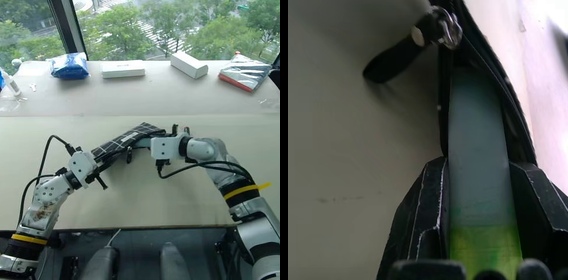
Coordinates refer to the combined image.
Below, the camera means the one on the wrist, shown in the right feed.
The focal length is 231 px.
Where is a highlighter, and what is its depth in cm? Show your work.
Position in the image: (476, 175)
Edge pixels: (449, 175), (509, 174)
Size in pixels = sqrt((509 - 449)^2 + (175 - 174)^2) = 60 px
True size ≈ 2.2 cm
Depth = focal length * true size / size in pixels = 231 * 2.2 / 60 = 8.5 cm
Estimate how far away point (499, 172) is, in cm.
8.7
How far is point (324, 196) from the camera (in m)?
0.09
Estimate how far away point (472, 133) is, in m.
0.10
